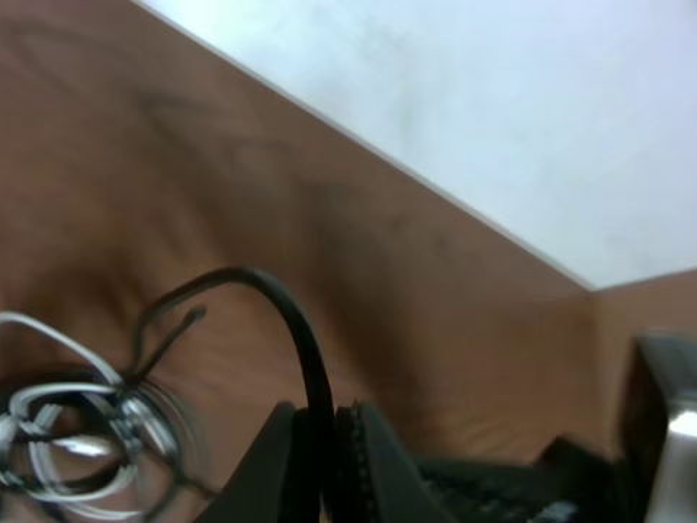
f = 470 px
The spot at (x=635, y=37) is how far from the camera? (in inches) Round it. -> roughly 18 in
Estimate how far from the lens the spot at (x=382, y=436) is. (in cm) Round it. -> roughly 8 cm
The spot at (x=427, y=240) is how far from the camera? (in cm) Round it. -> roughly 67 cm
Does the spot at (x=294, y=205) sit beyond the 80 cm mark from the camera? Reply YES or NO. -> NO
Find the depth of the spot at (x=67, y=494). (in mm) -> roughly 327 mm
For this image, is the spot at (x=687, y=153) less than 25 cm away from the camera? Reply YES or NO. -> NO
